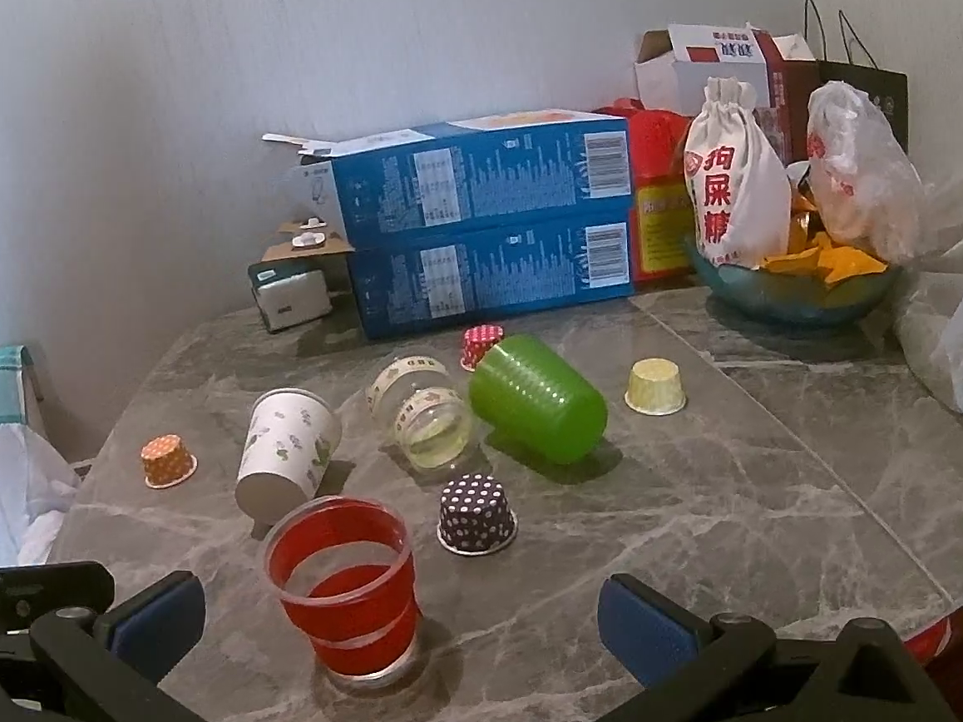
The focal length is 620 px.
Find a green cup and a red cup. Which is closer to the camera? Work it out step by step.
Green cup: at (527, 392), depth: about 40.8 cm
Red cup: at (343, 553), depth: about 31.4 cm
Comparison: 31.4 < 40.8
Answer: red cup
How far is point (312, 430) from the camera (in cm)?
42.3
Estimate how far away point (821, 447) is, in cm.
37.2
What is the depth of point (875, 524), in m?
0.299
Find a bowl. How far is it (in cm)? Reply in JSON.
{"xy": [772, 298], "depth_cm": 48.3}
